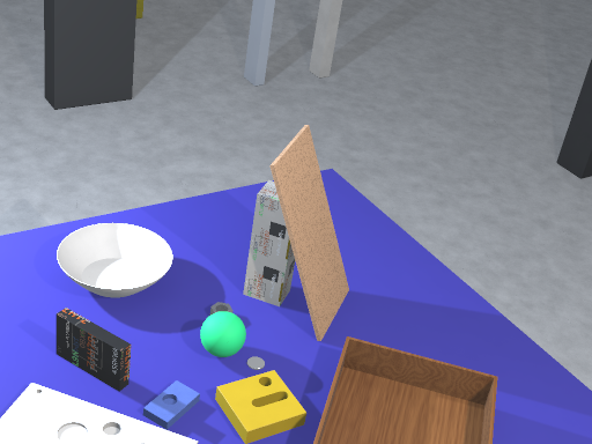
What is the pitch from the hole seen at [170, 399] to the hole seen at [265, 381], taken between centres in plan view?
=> roughly 0.115 metres
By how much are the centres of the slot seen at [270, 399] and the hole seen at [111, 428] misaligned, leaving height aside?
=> roughly 0.184 metres
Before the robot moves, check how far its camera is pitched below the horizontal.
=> roughly 33°
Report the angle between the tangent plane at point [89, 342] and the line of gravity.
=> roughly 0°
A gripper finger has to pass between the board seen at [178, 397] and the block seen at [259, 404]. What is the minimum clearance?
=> roughly 0.019 metres
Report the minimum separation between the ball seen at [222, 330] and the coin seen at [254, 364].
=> roughly 0.017 metres
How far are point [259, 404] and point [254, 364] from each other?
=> roughly 0.076 metres
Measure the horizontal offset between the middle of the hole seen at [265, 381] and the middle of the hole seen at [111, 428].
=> roughly 0.189 metres
